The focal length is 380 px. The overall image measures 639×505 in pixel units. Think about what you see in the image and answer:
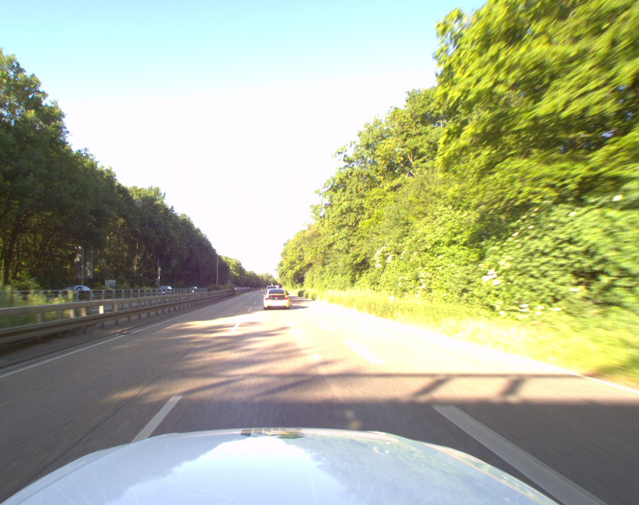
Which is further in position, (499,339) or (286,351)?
(499,339)

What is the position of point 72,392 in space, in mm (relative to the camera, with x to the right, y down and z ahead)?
(-3708, 2059, 4992)

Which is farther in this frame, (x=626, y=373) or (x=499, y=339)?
(x=499, y=339)

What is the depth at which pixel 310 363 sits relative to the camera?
24.3ft

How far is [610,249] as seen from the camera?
9.36 meters

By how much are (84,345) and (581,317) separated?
41.1ft

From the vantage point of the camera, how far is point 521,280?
11942 mm

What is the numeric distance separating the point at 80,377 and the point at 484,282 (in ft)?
41.1

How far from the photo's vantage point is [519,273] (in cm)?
1229

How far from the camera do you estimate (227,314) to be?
2111cm

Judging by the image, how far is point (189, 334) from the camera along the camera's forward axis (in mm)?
11824

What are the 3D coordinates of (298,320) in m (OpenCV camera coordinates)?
(-1.09, 3.11, 17.25)

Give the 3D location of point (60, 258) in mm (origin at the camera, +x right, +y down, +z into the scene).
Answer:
(-29485, 545, 38948)

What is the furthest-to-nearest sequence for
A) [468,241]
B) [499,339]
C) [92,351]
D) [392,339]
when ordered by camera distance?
1. [468,241]
2. [392,339]
3. [499,339]
4. [92,351]

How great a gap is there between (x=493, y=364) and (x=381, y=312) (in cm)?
1116

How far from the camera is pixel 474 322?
12103 millimetres

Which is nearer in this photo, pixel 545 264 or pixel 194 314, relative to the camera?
pixel 545 264

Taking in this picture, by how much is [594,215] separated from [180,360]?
10303 mm

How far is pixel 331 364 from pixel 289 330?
582 cm

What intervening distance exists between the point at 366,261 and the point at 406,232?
10.7 metres

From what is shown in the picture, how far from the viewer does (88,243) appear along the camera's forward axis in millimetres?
35160

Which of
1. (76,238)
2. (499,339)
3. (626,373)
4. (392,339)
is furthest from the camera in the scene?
(76,238)

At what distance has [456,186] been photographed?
12680 millimetres
